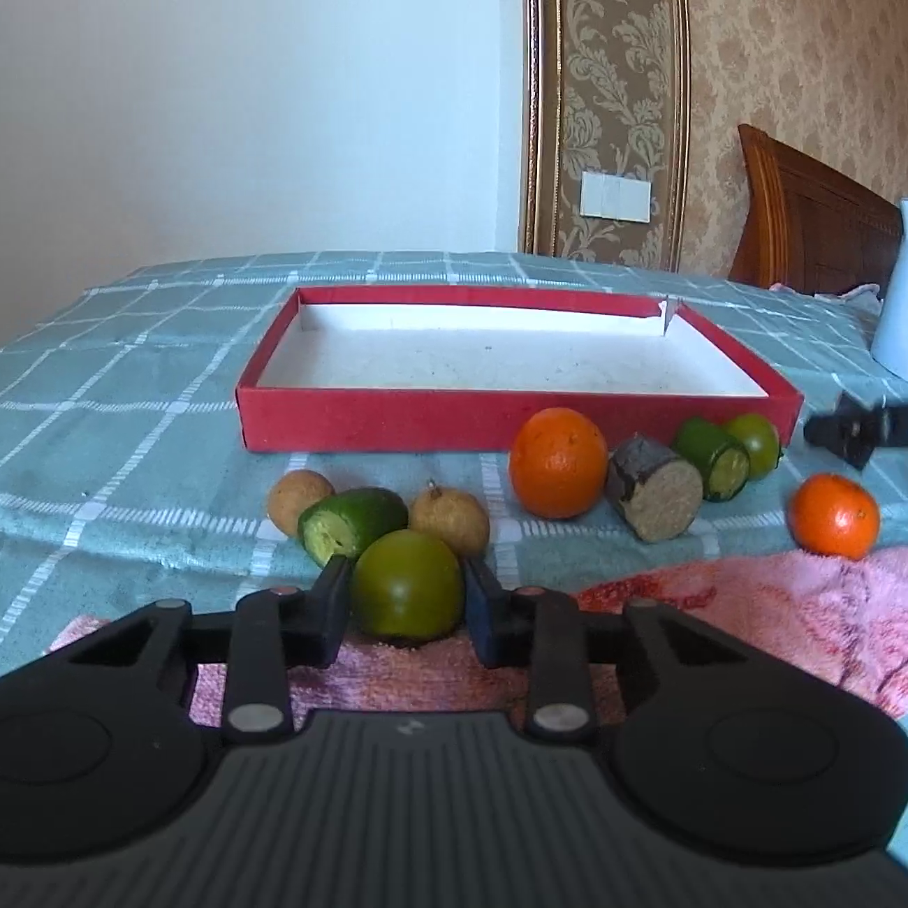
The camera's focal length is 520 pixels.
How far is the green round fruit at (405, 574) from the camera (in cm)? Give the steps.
Actual size ≈ 3.2 cm
Opposite edges: (403, 529), (410, 642)
Size in pixels = √((410 - 403)² + (642 - 529)²) = 113 px
Distance = focal length · actual size / size in pixels = 520 · 3.2 / 113 = 14.7 cm
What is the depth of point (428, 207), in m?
0.893
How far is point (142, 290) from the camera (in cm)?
54.4
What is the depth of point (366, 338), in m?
0.374
